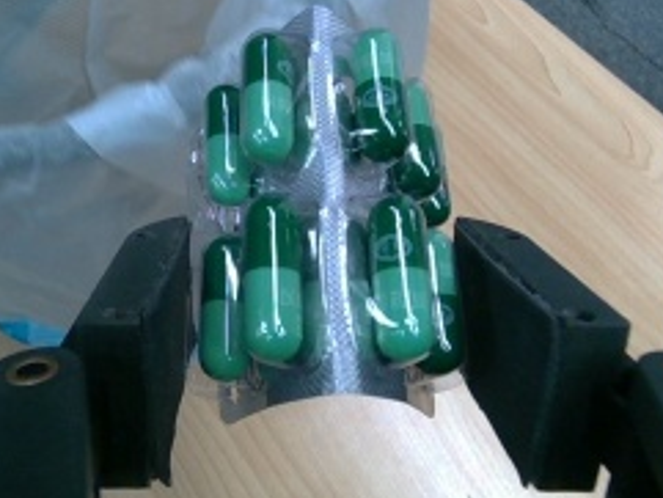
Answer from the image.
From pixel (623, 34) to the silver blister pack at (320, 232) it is 56.2 inches.
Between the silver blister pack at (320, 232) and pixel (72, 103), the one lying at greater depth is pixel (72, 103).
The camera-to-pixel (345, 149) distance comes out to 3.7 inches.
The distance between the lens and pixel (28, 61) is 13.0 inches.
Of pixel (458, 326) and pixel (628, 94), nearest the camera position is pixel (458, 326).
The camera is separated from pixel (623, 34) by 51.2 inches.
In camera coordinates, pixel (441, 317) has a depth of 3.5 inches.
